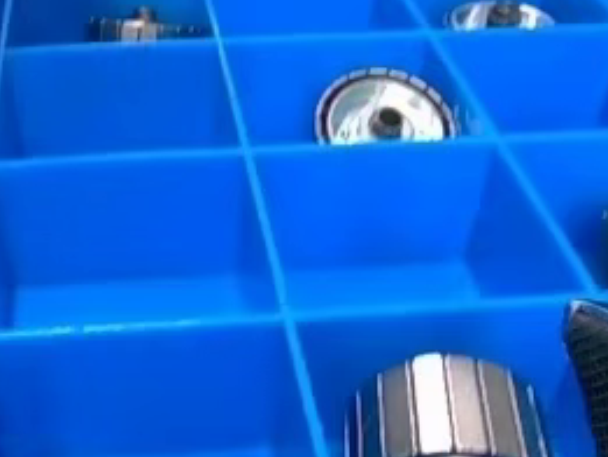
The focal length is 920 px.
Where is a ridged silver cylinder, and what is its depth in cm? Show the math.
Position in the image: (443, 432)
Endpoints: (346, 437), (542, 427)
Apparent size = √((542 − 346)² + (437 − 427)²) = 196 px
Physical size ≈ 3.0 cm
Depth = focal length × physical size / apparent size = 920 × 3.0 / 196 = 14.1 cm
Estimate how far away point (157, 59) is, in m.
0.219
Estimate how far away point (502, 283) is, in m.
0.190
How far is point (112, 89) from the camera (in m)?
0.222
